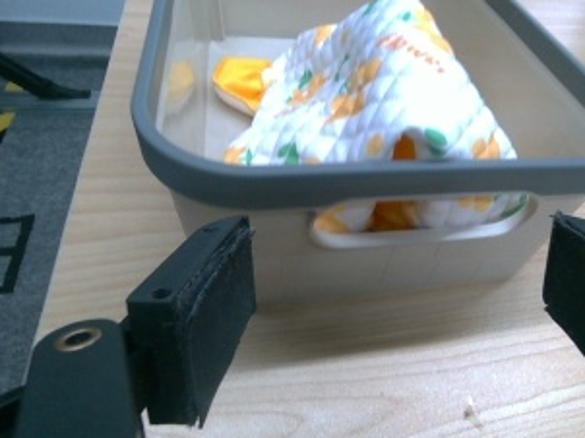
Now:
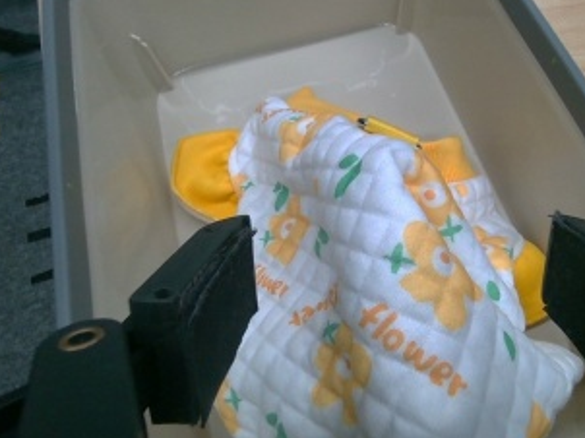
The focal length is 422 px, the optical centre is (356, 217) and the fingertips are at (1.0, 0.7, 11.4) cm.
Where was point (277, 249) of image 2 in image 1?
[297, 101]
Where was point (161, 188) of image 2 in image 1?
[202, 90]
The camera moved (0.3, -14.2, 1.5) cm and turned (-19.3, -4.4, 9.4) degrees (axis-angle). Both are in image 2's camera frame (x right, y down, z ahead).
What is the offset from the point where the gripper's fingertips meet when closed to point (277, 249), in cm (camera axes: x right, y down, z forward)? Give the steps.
Match in image 1: (297, 101)
Lens distortion: small
Corrected for the turn = (297, 101) rotated by (19.3, 4.4, -9.4) degrees = (289, -61)
Disparity in y = -61 − 249 = -310 px
Pixels from centre = -61 − 217 = -278 px
Depth = (focal length × move down − pixels from centre × move ahead) ÷ disparity = (422 × (-14.2) − (-278) × 1.5) ÷ (-310) = (-5992.4 − (-417)) ÷ (-310) = -5575.4 ÷ (-310) = 18.0 cm
Right of the camera = (x − centre x) × depth ÷ focal length = (277 − 356) × 18.0 ÷ 422 = -3.4 cm
Down from the camera = (y − centre y) × depth ÷ focal length = (249 − 217) × 18.0 ÷ 422 = 1.4 cm
Offset = (right, down, depth) − fingertips = (-3.4, 1.4, 18.0) − (1.0, 0.7, 11.4) = (-4.4, 0.7, 6.6) cm
Between the fingers? no
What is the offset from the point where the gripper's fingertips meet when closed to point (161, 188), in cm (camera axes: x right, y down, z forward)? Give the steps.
Match in image 1: (202, 90)
Lens distortion: small
Corrected for the turn = (202, 90) rotated by (19.3, 4.4, -9.4) degrees = (182, -52)
Disparity in y = -52 − 188 = -240 px
Pixels from centre = -52 − 217 = -269 px
Depth = (focal length × move down − pixels from centre × move ahead) ÷ disparity = (422 × (-14.2) − (-269) × 1.5) ÷ (-240) = (-5992.4 − (-403.5)) ÷ (-240) = -5588.9 ÷ (-240) = 23.3 cm
Right of the camera = (x − centre x) × depth ÷ focal length = (161 − 356) × 23.3 ÷ 422 = -10.8 cm
Down from the camera = (y − centre y) × depth ÷ focal length = (188 − 217) × 23.3 ÷ 422 = -1.6 cm
Offset = (right, down, depth) − fingertips = (-10.8, -1.6, 23.3) − (1.0, 0.7, 11.4) = (-11.8, -2.3, 11.9) cm
Between the fingers? no
